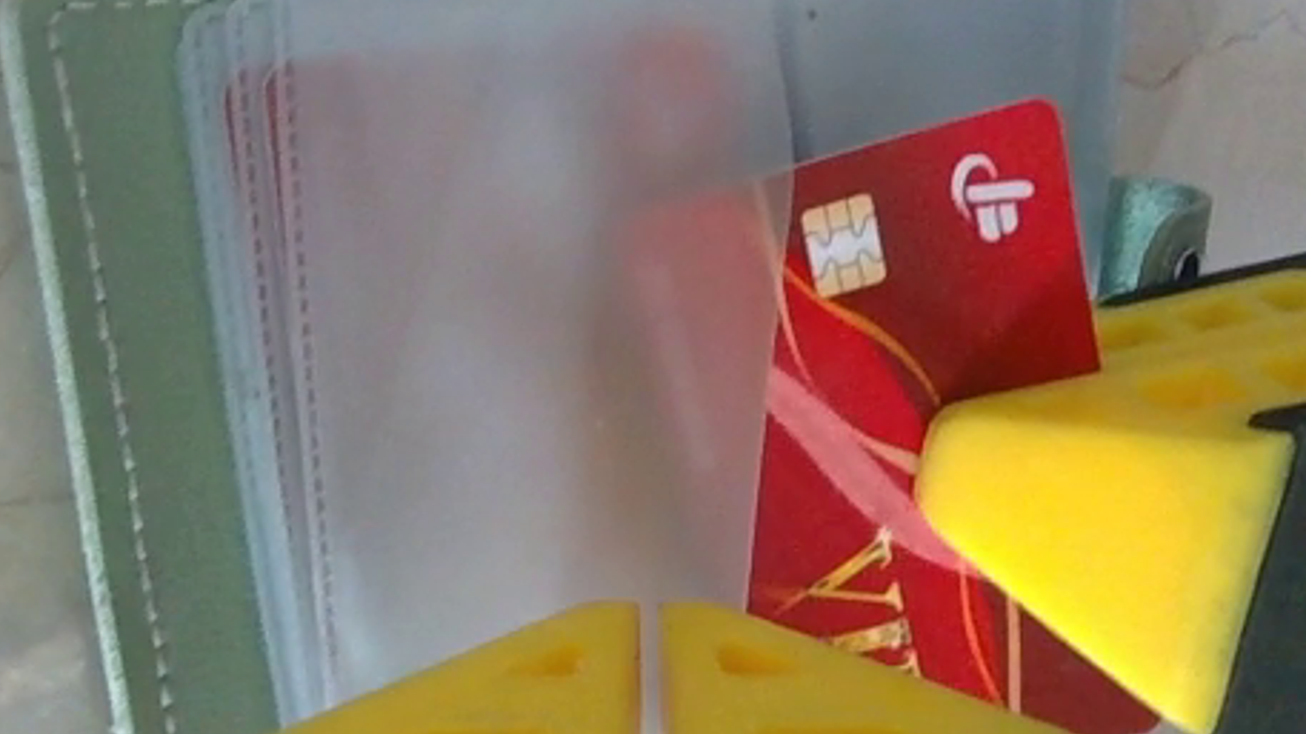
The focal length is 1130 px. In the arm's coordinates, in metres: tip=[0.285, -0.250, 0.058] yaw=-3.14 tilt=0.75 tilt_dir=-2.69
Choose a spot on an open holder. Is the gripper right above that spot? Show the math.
Open holder: at (87, 404)
Spot straight below the gripper: (459, 540)
Error right in the picture ≈ -0.032 m
Error up in the picture ≈ 0.019 m
Picture right, in the arm's axes = (cos(yaw), sin(yaw)) = (cos(-3.14), sin(-3.14)) = (-1.000, -0.002)
Picture up, in the arm's axes = (-sin(yaw), cos(yaw)) = (0.002, -1.000)
Move = error right × picture right + error up × picture up = -0.032 × (-1.000, -0.002) + 0.019 × (0.002, -1.000) = (0.032, -0.019) m
Target = tip + move = (0.285, -0.250) + (0.032, -0.019) = (0.317, -0.269) m
Length of the move = √(0.032² + (-0.019)²) = 0.037 m
Lined up (within 0.02 m)? 0.037 ≥ 0.02, so no
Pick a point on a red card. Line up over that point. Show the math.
Red card: at (944, 289)
Spot straight below the gripper: (459, 540)
Error right in the picture ≈ 0.054 m
Error up in the picture ≈ 0.023 m
Picture right, in the arm's axes = (cos(yaw), sin(yaw)) = (cos(-3.14), sin(-3.14)) = (-1.000, -0.002)
Picture up, in the arm's axes = (-sin(yaw), cos(yaw)) = (0.002, -1.000)
Move = error right × picture right + error up × picture up = 0.054 × (-1.000, -0.002) + 0.023 × (0.002, -1.000) = (-0.054, -0.023) m
Target = tip + move = (0.285, -0.250) + (-0.054, -0.023) = (0.231, -0.273) m
Length of the move = √((-0.054)² + (-0.023)²) = 0.059 m
Already lined up (within 0.02 m)? 0.059 ≥ 0.02, so no
